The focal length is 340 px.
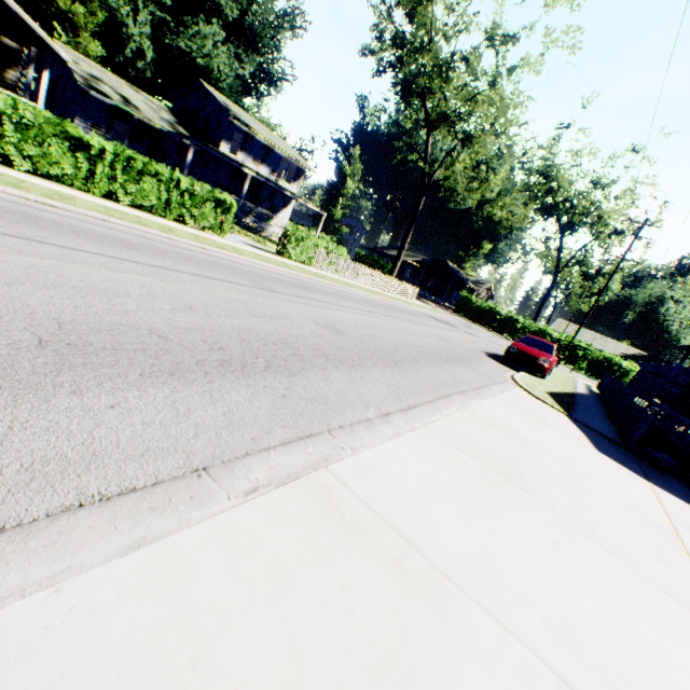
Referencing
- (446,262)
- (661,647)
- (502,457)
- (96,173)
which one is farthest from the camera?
(446,262)

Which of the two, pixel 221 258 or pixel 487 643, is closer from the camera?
pixel 487 643

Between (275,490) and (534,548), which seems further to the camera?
(534,548)

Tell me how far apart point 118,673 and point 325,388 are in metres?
3.27

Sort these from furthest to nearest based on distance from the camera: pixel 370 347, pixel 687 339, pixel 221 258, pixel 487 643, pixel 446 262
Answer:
pixel 687 339, pixel 446 262, pixel 221 258, pixel 370 347, pixel 487 643

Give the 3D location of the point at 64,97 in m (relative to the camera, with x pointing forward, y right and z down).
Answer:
(23.94, -19.49, -17.17)

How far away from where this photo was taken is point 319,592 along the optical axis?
1.80 m

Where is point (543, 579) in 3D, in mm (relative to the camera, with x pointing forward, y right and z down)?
(2619, 1510, 1780)

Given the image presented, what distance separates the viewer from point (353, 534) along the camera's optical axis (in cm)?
228

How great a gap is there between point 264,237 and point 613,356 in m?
37.7

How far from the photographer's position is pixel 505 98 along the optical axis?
21625 mm

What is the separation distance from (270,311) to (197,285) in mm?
1425

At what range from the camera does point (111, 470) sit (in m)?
2.00

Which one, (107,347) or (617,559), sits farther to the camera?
(617,559)

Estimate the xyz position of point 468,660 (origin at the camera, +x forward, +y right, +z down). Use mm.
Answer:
(1788, 640, 1634)

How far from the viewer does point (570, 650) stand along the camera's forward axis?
2.11m

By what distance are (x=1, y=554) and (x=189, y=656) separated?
0.88 m

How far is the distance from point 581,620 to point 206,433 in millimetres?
2983

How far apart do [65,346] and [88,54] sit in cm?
4572

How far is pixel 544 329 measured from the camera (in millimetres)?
40344

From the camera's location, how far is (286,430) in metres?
3.12

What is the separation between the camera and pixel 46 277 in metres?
4.10

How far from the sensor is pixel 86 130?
23344mm
